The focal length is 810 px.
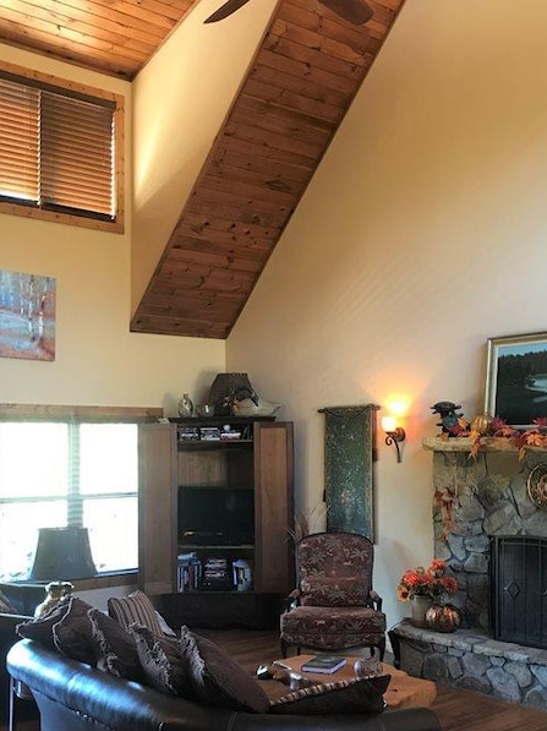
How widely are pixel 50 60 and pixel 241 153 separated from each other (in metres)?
2.05

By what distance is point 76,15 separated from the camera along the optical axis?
7203 millimetres

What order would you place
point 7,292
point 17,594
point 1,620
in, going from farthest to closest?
point 7,292, point 17,594, point 1,620

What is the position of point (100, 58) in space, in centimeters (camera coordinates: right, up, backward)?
(-162, 289, -792)

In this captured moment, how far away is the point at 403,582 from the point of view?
6.00 m

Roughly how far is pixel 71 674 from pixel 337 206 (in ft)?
16.7

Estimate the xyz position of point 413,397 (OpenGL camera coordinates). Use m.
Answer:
(1.15, -0.26, -6.61)

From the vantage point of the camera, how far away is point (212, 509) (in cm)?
797

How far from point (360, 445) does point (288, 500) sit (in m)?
1.08

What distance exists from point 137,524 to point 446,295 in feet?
12.2

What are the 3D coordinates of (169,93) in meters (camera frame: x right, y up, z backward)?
(-0.96, 2.50, -7.70)

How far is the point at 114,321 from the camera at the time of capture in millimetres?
7986

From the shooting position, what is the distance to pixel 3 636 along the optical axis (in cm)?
493

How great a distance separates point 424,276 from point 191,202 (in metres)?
2.21

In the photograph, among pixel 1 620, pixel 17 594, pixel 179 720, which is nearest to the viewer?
pixel 179 720

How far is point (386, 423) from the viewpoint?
6.80 m

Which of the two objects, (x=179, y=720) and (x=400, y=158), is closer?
(x=179, y=720)

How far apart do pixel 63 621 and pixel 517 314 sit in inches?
150

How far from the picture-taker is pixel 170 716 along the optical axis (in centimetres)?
297

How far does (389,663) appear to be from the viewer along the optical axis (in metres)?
6.34

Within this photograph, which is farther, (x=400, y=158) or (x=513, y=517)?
(x=400, y=158)

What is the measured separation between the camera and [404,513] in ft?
21.7

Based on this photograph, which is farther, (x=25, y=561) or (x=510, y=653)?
(x=25, y=561)
